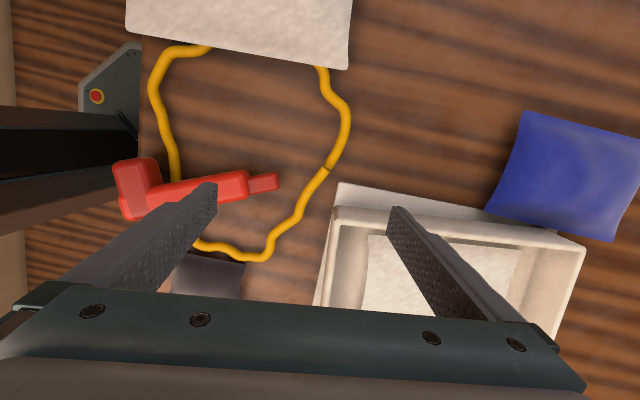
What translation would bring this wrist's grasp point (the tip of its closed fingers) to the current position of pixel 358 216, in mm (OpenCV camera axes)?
(67, 17, 196)

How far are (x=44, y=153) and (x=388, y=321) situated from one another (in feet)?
2.696

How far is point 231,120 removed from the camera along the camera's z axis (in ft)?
1.446

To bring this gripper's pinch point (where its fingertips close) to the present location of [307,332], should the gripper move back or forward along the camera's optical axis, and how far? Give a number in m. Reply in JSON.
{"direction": "back", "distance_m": 0.140}

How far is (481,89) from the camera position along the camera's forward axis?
42.3 centimetres

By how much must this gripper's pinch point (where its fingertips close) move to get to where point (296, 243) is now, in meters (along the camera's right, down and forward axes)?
(-0.031, 0.070, 0.280)

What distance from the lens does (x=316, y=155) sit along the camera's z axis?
451 mm

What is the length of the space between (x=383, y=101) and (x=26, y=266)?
1842 millimetres

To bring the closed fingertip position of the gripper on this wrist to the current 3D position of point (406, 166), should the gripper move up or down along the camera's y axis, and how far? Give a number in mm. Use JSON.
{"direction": "up", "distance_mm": 62}

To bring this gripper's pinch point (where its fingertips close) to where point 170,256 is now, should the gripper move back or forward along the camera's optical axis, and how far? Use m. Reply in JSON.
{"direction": "back", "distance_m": 0.077}

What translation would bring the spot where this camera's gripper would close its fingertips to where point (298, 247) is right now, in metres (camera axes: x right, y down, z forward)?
(-0.027, 0.077, 0.281)

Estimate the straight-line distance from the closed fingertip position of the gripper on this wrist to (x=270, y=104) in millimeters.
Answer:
283

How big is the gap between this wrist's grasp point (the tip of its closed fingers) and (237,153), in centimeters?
28.7

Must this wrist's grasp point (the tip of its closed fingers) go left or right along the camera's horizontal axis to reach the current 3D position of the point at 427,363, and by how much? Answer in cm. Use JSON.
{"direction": "right", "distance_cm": 3.6}

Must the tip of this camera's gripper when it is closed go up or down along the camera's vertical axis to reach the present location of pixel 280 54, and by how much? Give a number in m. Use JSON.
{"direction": "up", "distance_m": 0.217}

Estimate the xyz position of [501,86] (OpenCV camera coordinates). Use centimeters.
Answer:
(27.6, -17.3, 42.1)

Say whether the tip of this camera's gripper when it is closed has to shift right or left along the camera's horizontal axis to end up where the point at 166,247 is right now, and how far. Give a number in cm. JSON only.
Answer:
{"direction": "left", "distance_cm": 5.9}

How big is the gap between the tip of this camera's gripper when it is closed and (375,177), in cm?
27.4

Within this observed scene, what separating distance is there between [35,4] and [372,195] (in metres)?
1.545

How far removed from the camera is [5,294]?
127.4 centimetres
